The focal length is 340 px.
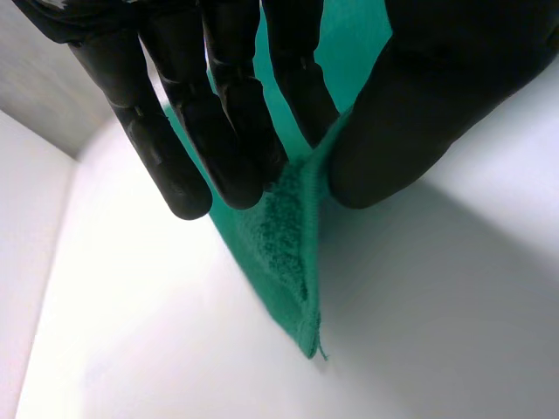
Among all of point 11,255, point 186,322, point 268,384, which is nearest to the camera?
point 268,384

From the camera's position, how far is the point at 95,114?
0.631 metres

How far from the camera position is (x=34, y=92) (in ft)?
1.901

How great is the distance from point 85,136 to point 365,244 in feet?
2.087

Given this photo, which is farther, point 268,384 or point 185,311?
point 185,311

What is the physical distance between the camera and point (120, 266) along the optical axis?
331mm

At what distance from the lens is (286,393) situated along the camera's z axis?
0.178 meters

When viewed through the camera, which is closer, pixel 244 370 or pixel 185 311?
pixel 244 370

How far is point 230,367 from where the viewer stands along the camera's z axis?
0.203 meters

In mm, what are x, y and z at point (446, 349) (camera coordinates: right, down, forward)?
(72, 59, 146)

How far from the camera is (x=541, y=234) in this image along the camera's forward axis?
147 mm

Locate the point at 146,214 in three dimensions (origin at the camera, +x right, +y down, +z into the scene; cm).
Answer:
(-13.9, 0.2, 35.5)

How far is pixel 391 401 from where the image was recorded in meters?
0.148

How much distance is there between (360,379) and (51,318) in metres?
0.345

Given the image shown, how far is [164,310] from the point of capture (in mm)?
261

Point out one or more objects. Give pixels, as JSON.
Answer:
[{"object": "towel", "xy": [285, 253]}]

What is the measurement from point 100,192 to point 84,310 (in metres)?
0.189

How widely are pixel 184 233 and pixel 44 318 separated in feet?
0.680
